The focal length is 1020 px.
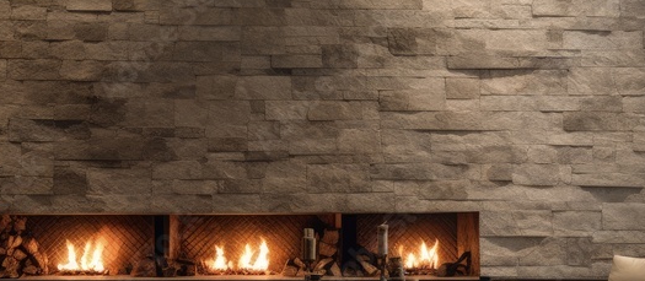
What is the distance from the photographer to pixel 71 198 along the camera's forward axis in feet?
26.3

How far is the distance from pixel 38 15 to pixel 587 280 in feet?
16.1

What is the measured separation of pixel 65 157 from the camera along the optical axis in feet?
26.2

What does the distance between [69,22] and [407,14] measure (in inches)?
107

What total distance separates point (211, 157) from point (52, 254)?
5.33ft

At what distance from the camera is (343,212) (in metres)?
8.23

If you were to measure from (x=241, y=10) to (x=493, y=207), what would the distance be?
8.47 feet

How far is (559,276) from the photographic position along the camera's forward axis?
8.34m

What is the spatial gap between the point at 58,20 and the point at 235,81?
151 cm

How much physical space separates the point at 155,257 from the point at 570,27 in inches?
152

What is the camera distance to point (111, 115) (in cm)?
805

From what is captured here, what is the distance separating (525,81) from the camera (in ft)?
27.5

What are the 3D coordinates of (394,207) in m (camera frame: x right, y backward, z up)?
(0.58, -8.24, -0.54)

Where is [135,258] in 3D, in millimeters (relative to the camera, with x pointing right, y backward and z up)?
(-1546, -8339, -978)

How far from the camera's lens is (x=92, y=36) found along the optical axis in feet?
26.4

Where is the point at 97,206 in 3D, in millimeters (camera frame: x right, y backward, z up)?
(-1794, -8012, -530)

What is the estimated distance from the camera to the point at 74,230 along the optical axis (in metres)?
8.41

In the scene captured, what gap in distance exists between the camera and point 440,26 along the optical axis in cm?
834
